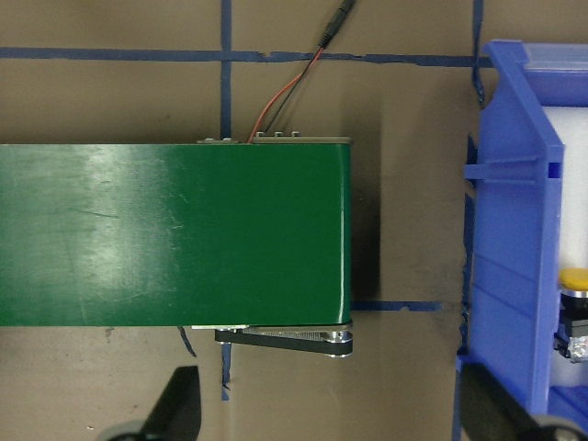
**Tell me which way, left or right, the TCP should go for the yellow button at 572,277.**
right

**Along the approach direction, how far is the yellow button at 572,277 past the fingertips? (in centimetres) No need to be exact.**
22

